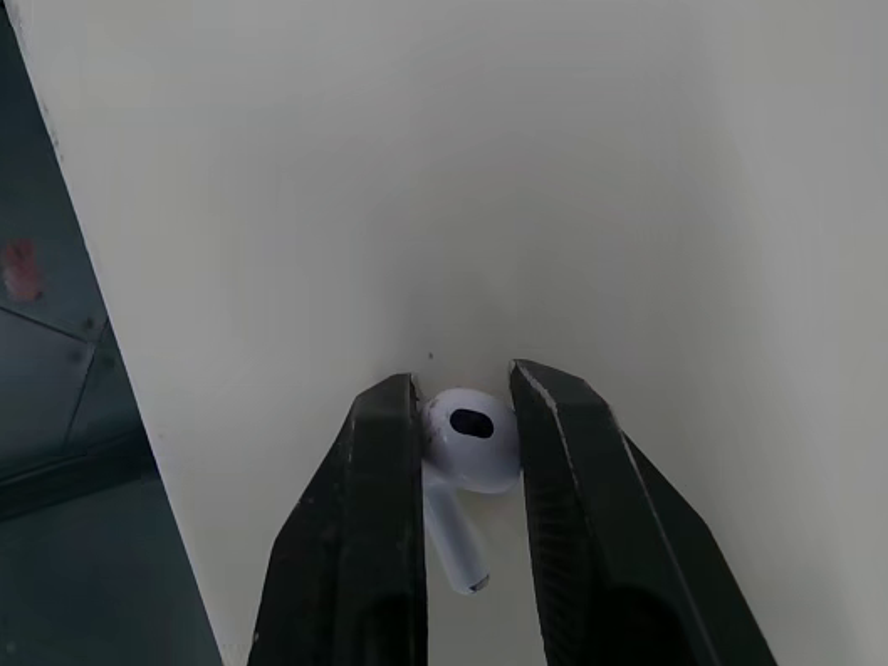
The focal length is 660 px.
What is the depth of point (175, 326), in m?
0.10
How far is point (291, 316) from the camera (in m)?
0.10
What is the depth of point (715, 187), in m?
0.11
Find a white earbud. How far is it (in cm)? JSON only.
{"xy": [470, 430], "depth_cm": 9.6}
